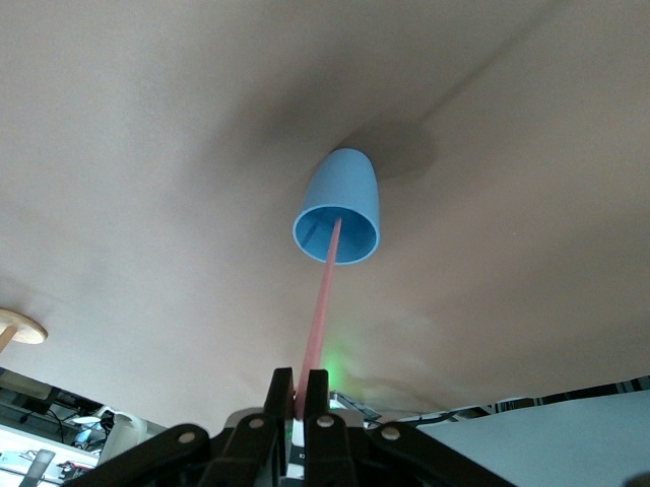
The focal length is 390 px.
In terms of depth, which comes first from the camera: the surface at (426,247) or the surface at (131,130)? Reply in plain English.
Weighing the surface at (426,247) against the surface at (131,130) for camera distance, the nearer is the surface at (131,130).
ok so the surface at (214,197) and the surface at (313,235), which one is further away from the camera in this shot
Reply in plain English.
When the surface at (214,197) and the surface at (313,235) are compared by camera distance, the farther is the surface at (214,197).
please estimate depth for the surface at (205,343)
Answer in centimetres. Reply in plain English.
The estimated depth of the surface at (205,343) from the camera is 77.6 centimetres.
